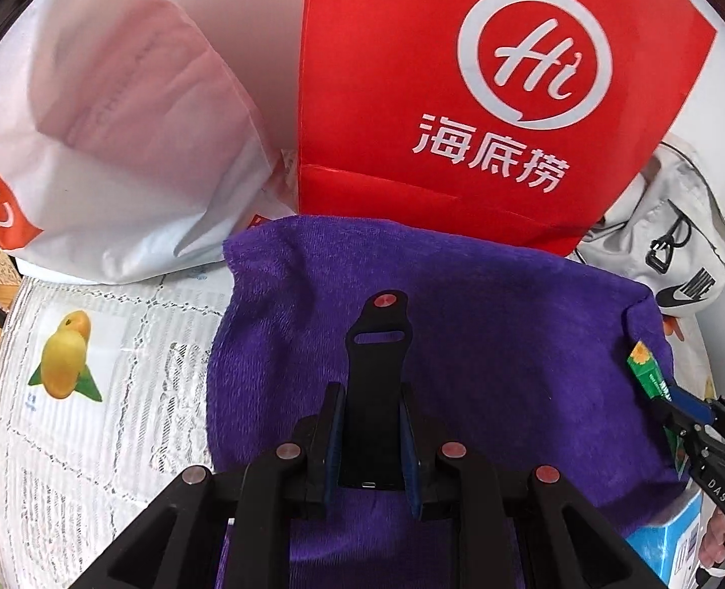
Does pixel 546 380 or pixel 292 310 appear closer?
pixel 292 310

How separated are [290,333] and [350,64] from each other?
0.445 ft

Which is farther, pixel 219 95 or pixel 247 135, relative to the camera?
pixel 247 135

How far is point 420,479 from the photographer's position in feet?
0.212

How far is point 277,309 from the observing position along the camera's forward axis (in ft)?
0.460

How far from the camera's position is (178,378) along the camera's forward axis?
0.149 m

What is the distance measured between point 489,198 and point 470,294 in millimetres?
64

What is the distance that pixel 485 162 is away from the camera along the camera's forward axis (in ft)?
0.516

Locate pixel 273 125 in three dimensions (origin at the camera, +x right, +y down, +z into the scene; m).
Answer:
(-0.056, -0.105, 0.167)

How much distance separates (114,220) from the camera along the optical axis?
11.1cm

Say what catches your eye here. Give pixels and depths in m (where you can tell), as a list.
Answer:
- purple fleece towel (500, 346): 0.188 m
- black perforated strap (379, 351): 0.116 m
- blue box (676, 543)
- white plastic bag (122, 114)
- red paper bag (449, 89): 0.124 m
- fruit-print lace tablecloth (97, 392)

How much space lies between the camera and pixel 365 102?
137 millimetres

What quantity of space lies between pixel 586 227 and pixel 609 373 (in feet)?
0.403

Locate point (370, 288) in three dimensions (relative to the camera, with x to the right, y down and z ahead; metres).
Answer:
(0.005, -0.003, 0.181)

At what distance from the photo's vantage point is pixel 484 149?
5.92 inches

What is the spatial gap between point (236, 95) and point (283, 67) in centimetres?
3.2

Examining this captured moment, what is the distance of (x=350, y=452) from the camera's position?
0.096 m

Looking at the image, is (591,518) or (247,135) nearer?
(591,518)
